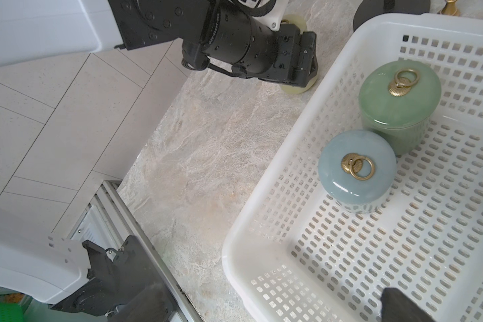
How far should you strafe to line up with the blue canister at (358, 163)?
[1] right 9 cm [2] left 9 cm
[1] right 9 cm
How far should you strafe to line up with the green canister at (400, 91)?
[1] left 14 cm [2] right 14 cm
[2] right 14 cm
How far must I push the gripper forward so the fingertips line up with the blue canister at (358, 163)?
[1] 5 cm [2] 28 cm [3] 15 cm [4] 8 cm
[3] 15 cm
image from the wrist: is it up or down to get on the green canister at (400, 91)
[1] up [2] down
[1] up
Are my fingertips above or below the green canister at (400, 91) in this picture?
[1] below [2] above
[1] below
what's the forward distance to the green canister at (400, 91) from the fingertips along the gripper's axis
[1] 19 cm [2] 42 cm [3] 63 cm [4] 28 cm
[1] 19 cm
